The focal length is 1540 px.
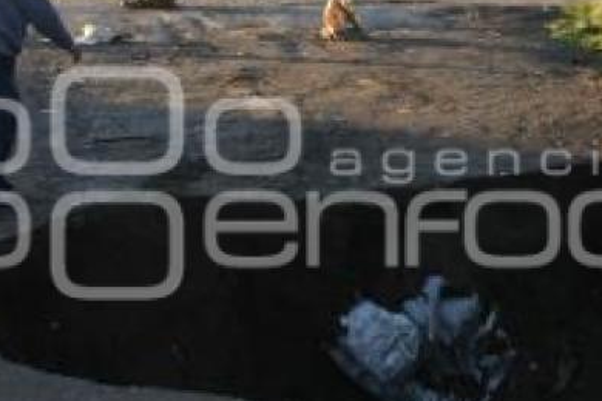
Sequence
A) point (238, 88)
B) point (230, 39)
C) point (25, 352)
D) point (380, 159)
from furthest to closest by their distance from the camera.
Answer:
point (230, 39) > point (238, 88) > point (380, 159) > point (25, 352)

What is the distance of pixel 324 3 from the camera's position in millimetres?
20208

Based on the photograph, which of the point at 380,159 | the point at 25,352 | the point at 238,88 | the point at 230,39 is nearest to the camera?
the point at 25,352

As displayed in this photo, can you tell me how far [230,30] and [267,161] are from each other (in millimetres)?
6539

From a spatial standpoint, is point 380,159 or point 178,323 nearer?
point 178,323

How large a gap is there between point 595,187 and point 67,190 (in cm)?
353

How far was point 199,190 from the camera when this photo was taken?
10195 millimetres

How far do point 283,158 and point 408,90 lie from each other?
9.33ft

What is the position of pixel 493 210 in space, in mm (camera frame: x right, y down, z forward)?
(1240, 65, 9910)

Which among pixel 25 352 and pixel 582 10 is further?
pixel 582 10

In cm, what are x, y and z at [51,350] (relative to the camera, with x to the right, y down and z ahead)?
(-133, 80, 830)

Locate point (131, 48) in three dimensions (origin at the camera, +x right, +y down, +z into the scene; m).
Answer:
(-1.75, -1.57, 16.03)

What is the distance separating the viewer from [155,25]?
1771 cm

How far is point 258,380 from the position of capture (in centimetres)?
856

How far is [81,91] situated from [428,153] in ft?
12.4

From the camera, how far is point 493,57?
1537 centimetres

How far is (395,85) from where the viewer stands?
1397 cm

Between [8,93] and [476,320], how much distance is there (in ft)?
10.7

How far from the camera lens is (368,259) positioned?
30.9 ft

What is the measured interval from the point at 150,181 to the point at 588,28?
796 centimetres

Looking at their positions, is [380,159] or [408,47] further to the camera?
[408,47]

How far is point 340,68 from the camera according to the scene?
48.6 ft

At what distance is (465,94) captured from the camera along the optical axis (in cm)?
1348
